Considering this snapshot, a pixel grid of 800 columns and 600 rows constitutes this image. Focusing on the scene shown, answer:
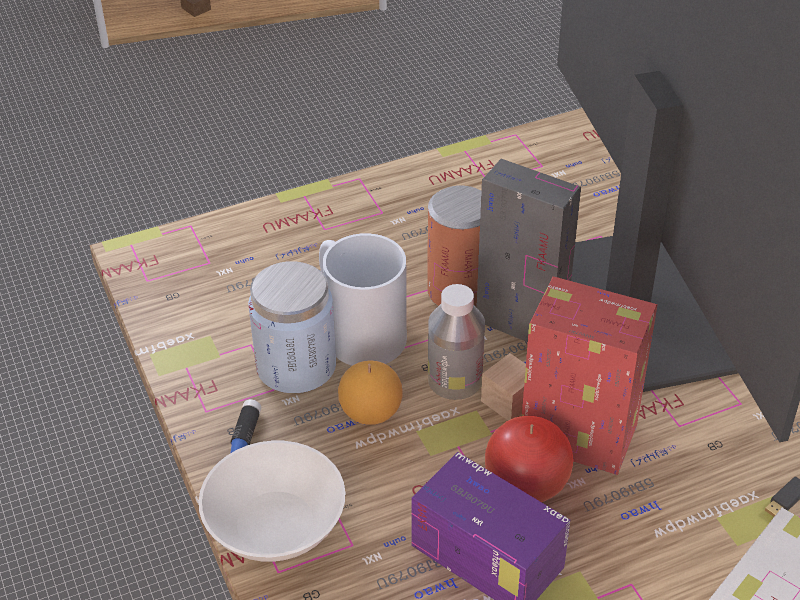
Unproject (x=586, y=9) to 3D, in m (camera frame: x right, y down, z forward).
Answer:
(0.193, -0.301, 1.400)

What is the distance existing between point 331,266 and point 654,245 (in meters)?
0.315

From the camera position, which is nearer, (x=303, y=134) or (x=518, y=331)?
(x=518, y=331)

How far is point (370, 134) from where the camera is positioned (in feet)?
8.698

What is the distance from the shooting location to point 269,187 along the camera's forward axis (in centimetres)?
253.5

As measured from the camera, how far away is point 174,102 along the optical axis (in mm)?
2734

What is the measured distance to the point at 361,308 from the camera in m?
1.295

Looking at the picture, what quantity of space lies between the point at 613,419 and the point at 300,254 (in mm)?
433

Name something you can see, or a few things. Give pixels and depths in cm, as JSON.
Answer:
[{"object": "marker", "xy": [245, 424], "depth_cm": 127.6}, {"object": "mug", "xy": [366, 310], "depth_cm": 129.7}]

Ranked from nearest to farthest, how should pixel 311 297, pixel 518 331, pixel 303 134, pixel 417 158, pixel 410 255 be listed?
pixel 311 297 → pixel 518 331 → pixel 410 255 → pixel 417 158 → pixel 303 134

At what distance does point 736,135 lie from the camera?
1103 mm

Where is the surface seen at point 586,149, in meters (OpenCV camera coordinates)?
(0.221, -0.179, 1.606)

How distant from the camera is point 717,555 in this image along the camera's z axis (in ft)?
3.888

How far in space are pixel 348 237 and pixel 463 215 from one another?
115 millimetres

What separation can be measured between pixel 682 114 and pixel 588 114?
25.5 cm

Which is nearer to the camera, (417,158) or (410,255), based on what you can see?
(410,255)

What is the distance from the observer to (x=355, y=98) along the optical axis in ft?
8.985

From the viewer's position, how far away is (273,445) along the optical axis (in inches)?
48.41
